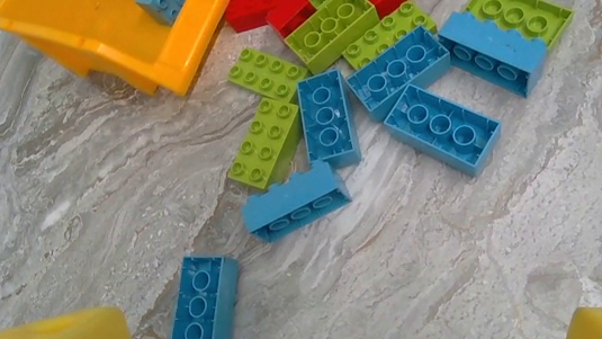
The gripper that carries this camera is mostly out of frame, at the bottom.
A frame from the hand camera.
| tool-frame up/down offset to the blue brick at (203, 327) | 5.3 in down |
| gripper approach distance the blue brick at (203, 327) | 5.2 in |
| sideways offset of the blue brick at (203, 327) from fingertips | 3.4 in left |
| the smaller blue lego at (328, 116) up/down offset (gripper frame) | 1.1 in down |
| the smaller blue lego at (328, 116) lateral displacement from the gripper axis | 0.5 in left |
